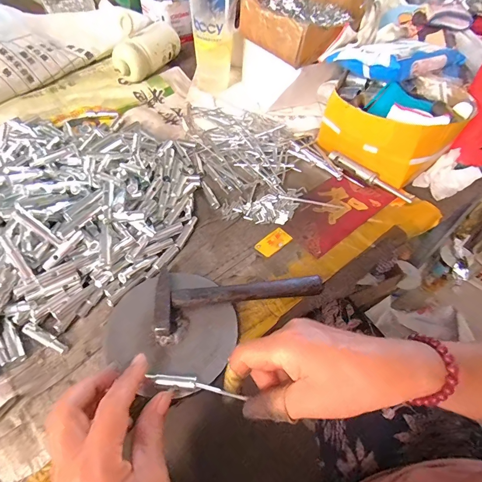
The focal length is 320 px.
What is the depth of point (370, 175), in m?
0.457
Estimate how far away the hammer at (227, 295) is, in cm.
34.0
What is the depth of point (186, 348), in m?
0.310
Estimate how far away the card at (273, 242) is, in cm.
39.8
